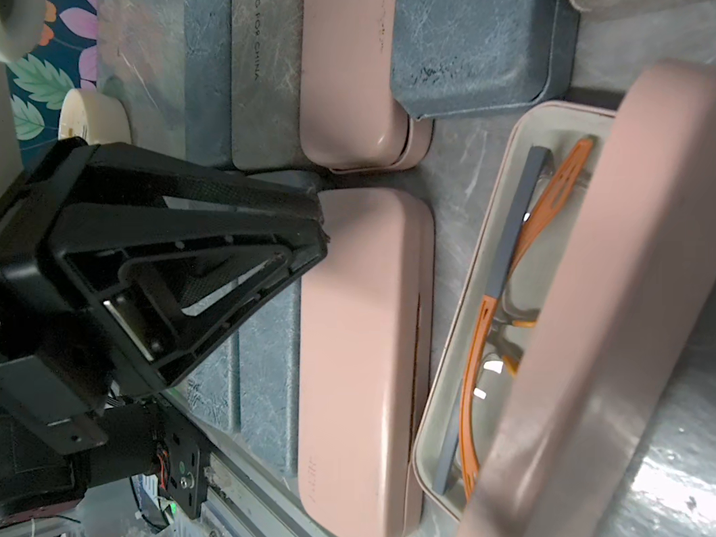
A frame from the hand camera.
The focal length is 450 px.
The spot at (244, 494) lies at roughly 13.8 inches from the camera.
Between the spot at (187, 103) and the spot at (290, 28), the one that lies farther from the camera is the spot at (187, 103).
The camera sees the spot at (710, 308) at a depth of 5.4 inches.
Of the spot at (633, 512) and the spot at (235, 109), nearest the camera position is the spot at (633, 512).
The camera is separated from the spot at (248, 53) by 10.8 inches.
